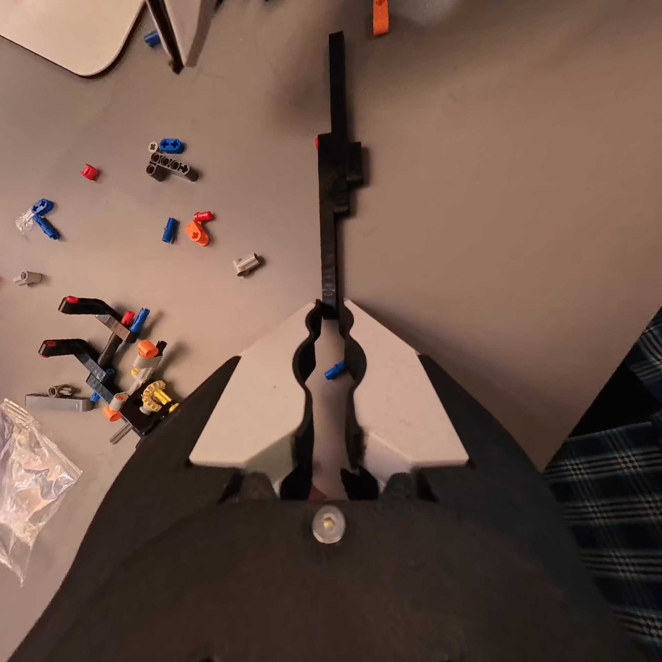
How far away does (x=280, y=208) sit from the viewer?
0.165 metres

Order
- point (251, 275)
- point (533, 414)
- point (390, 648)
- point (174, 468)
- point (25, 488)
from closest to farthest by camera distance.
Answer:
point (390, 648) < point (174, 468) < point (533, 414) < point (251, 275) < point (25, 488)

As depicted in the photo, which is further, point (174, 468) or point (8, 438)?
point (8, 438)

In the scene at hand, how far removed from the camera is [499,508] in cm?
5.5

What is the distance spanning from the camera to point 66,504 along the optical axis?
0.190 m

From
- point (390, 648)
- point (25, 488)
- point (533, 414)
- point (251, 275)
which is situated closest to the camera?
point (390, 648)

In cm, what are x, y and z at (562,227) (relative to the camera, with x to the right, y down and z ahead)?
(11.1, -5.0, 13.2)

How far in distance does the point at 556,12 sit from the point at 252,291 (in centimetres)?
20.8

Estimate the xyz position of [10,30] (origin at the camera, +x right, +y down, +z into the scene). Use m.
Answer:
(-0.248, -0.233, 0.215)

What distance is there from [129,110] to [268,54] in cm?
10.5

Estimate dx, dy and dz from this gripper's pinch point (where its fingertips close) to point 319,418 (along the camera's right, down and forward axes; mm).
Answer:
(-7, 64, 3)

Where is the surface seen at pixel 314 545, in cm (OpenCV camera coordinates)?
(-0.3, 3.6, 4.7)

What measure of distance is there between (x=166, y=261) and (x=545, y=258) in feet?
0.711

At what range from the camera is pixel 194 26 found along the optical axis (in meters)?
0.112

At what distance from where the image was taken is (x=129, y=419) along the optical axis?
160 millimetres

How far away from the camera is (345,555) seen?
4.5cm

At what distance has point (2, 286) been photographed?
0.696 ft

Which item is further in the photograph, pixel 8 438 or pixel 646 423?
pixel 8 438

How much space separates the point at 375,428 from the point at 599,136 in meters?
0.174

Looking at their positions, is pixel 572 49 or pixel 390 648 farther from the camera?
pixel 572 49

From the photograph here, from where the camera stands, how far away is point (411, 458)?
6.4 cm

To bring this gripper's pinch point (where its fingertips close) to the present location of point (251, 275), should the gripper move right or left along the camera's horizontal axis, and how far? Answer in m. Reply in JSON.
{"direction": "left", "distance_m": 0.048}

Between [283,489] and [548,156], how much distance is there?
0.712ft

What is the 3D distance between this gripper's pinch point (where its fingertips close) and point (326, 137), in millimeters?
91

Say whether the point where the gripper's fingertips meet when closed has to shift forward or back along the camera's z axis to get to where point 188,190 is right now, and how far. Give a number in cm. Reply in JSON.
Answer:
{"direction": "forward", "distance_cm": 2.8}

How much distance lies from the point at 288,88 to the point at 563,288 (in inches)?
7.40

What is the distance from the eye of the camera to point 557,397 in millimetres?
130
